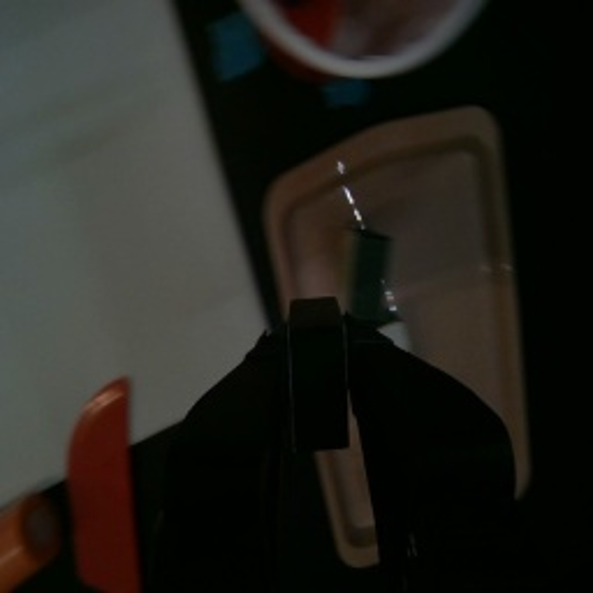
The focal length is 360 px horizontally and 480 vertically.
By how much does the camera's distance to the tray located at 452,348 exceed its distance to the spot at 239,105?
0.038 m
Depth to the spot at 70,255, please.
0.210 m
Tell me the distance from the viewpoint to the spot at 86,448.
0.229 m
